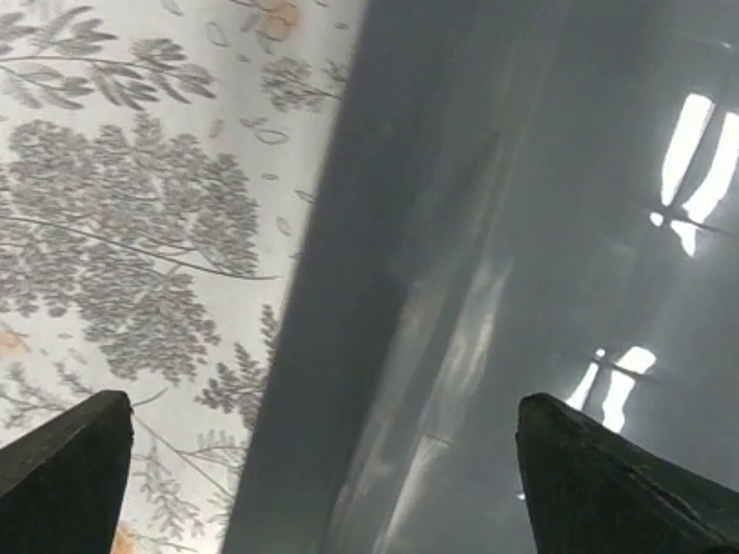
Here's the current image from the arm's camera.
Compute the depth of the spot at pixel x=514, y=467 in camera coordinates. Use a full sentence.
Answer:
The range from the camera to the spot at pixel x=514, y=467 is 29.0 cm.
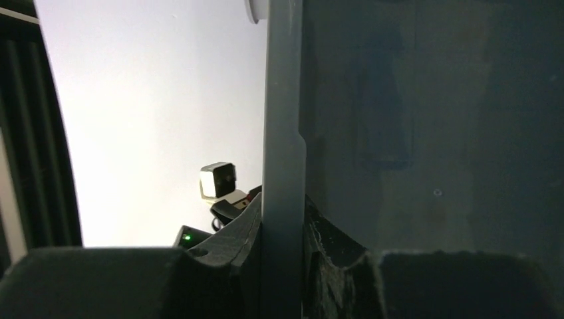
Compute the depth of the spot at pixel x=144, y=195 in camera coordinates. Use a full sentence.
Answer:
The range from the camera to the spot at pixel x=144, y=195 is 82.2 cm.
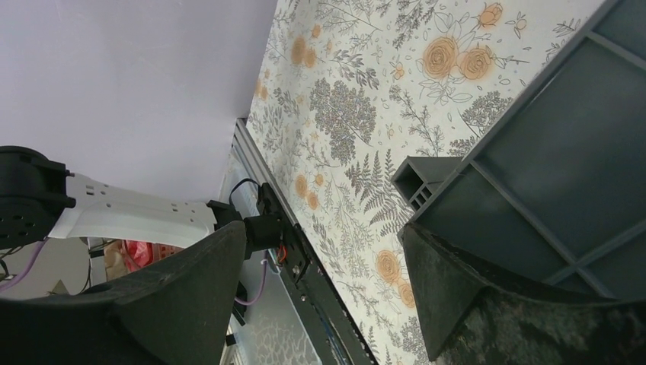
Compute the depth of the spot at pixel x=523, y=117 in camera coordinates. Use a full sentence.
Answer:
The range from the camera to the spot at pixel x=523, y=117 is 10.8 cm.
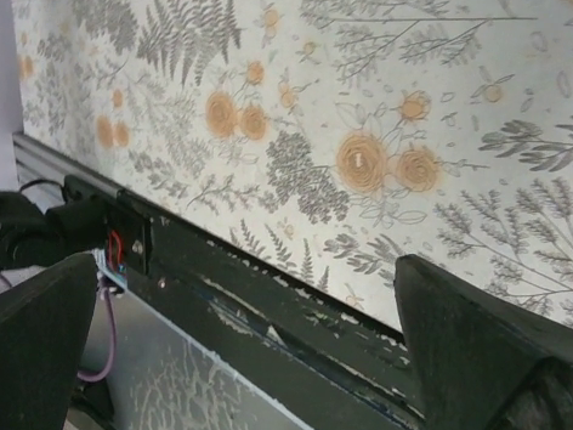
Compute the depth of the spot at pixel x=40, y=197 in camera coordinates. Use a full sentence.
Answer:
The range from the camera to the spot at pixel x=40, y=197 is 77.7 cm.
